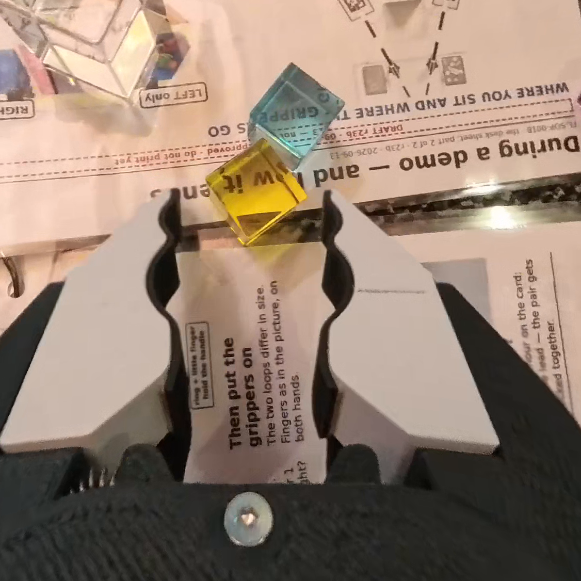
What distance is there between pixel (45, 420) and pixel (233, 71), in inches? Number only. 5.5
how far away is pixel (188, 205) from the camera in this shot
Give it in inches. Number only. 6.0
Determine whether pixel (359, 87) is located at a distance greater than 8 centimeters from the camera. Yes.
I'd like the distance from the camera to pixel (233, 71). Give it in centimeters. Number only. 15.3
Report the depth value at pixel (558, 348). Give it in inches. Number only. 7.0
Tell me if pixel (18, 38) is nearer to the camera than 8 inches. Yes.
